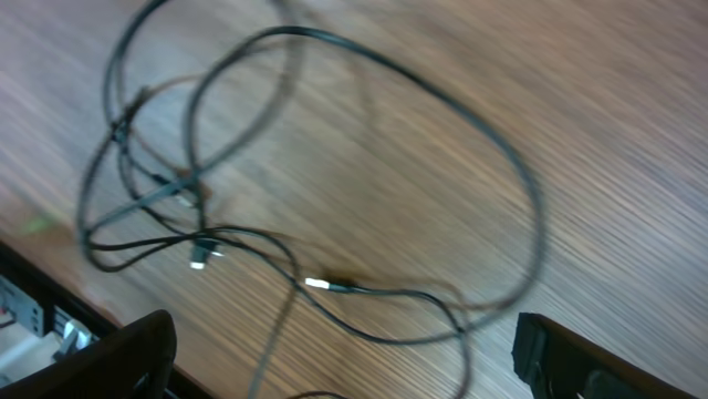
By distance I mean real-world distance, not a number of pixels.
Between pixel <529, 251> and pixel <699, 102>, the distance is 0.094 m.
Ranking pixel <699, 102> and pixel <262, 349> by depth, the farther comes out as pixel <262, 349>.
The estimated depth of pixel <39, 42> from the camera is 0.246 m.
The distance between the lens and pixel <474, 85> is 0.167 m.
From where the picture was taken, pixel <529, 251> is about 0.192 m away.
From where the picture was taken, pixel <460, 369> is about 0.243 m away.
